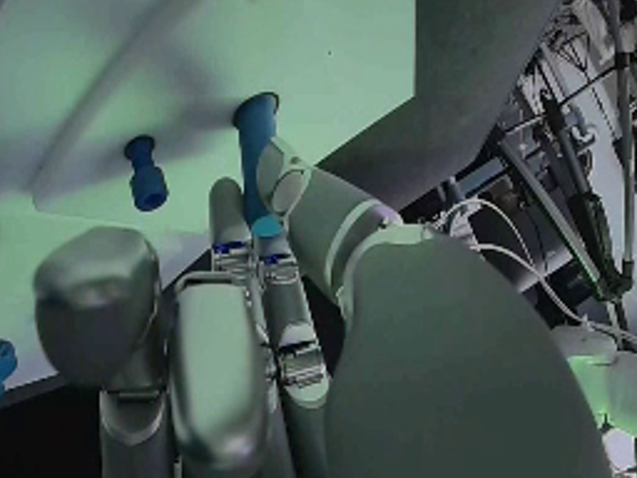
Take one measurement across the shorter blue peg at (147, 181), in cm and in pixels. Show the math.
Actual size ≈ 2.2 cm
Edges: (139, 138), (153, 209)
Size in the image = √((153 - 139)² + (209 - 138)²) = 72 px
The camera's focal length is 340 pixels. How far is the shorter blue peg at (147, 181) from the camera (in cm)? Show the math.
Distance from the camera = focal length × actual size / size in the image = 340 × 2.2 / 72 = 10.4 cm
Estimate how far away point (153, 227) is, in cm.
16.5
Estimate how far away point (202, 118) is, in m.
0.117
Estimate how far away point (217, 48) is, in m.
0.094
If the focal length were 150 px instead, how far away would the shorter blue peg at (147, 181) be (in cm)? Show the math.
Distance from the camera = focal length × actual size / size in the image = 150 × 2.2 / 72 = 4.6 cm
